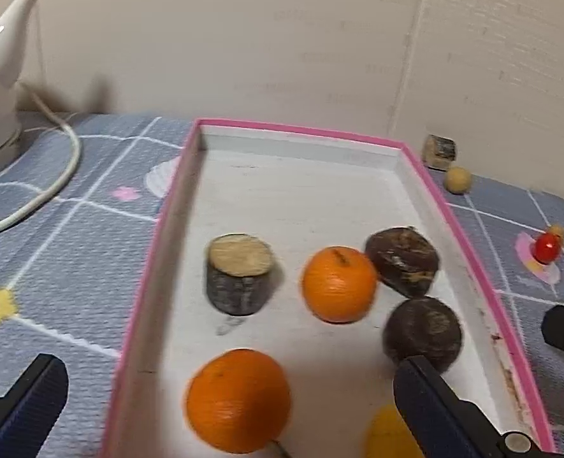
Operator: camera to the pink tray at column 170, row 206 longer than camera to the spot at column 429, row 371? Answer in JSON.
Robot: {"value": true}
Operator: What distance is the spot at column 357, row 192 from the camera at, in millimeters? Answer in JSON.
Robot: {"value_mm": 318}
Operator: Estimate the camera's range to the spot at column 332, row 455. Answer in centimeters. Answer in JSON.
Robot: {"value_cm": 14.7}
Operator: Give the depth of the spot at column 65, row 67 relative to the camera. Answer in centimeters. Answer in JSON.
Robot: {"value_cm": 36.6}
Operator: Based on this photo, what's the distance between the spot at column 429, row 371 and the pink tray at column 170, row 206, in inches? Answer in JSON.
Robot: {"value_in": 7.1}
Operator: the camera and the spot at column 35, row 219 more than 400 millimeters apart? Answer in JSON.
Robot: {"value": false}
